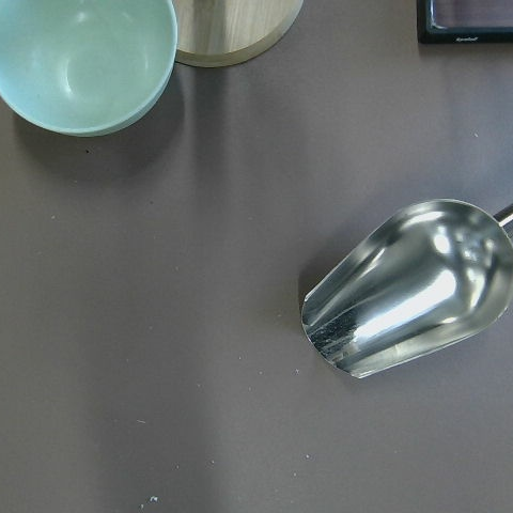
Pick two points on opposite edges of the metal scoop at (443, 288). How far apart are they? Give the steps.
True span ≈ 9.9 cm
Edges: (409, 206), (465, 339)
Span in pixels = sqrt((465 - 409)^2 + (339 - 206)^2) = 144 px
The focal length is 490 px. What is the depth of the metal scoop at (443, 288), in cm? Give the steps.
Depth = focal length * true span / span in pixels = 490 * 9.9 / 144 = 33.7 cm
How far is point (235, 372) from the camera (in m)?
0.375
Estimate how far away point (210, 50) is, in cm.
38.3
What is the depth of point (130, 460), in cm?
37.4
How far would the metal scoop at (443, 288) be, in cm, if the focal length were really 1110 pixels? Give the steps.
Depth = focal length * true span / span in pixels = 1110 * 9.9 / 144 = 76.3 cm
